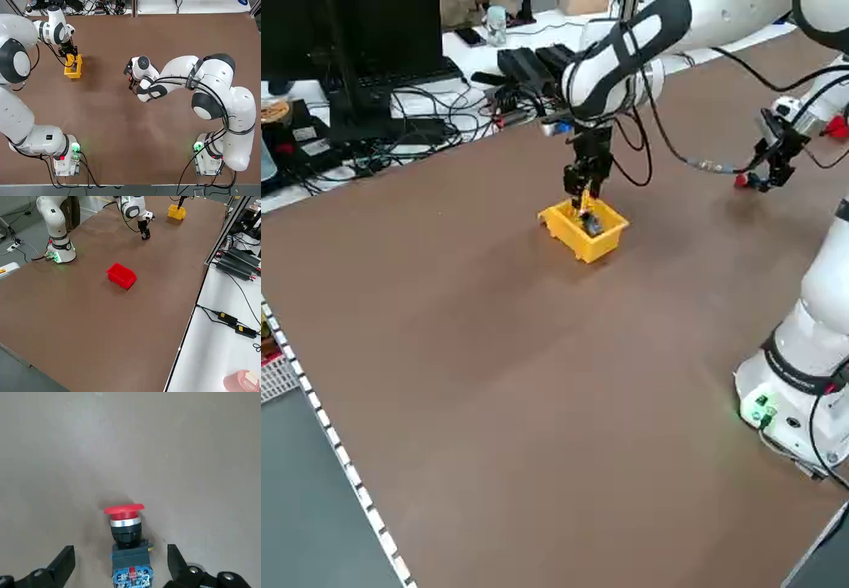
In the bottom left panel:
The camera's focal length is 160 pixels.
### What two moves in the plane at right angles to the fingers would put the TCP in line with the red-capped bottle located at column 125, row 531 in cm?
right: 0.4; up: 2.1

